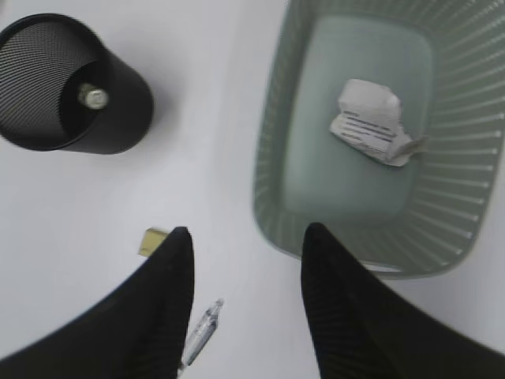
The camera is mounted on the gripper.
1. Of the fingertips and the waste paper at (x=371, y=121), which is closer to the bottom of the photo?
the fingertips
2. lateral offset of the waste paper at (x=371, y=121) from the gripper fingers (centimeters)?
right: 9.8 cm
